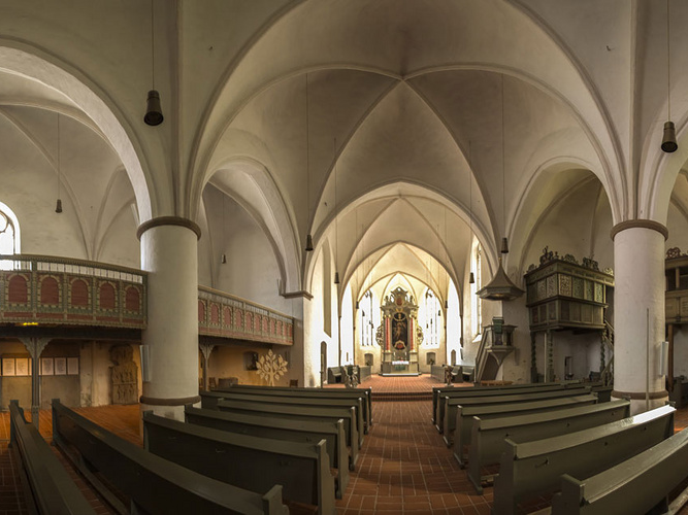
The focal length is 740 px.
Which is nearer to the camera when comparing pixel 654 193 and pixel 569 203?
pixel 654 193

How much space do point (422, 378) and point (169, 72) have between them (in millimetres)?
19388

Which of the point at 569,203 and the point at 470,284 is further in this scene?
the point at 470,284

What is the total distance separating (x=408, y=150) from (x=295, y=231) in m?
3.72

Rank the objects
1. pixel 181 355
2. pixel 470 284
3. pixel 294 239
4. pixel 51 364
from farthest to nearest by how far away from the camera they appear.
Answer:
1. pixel 470 284
2. pixel 294 239
3. pixel 51 364
4. pixel 181 355

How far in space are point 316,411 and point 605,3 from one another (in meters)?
8.52

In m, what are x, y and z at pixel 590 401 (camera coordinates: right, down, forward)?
(3.34, 1.95, 9.84)

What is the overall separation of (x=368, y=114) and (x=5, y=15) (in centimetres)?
841

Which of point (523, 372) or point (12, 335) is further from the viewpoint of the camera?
point (523, 372)

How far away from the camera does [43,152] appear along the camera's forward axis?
19668 mm

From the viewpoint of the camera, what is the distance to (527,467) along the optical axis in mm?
4860

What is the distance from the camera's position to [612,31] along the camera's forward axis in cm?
1220

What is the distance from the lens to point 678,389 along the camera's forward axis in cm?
1489

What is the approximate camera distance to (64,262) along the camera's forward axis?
11.8 m

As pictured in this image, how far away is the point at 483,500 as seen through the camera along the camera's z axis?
619 centimetres

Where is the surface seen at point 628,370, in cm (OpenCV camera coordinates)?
(498, 197, 1267)

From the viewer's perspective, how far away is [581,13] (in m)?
12.3

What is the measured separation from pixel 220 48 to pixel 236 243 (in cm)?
1182

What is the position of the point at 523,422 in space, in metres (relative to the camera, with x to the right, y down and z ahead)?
(1.72, 1.58, 6.97)

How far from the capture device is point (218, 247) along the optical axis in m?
23.6

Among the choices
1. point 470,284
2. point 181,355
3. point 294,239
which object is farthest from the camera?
point 470,284

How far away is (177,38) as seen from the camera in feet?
38.4

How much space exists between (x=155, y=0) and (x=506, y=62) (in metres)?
6.50
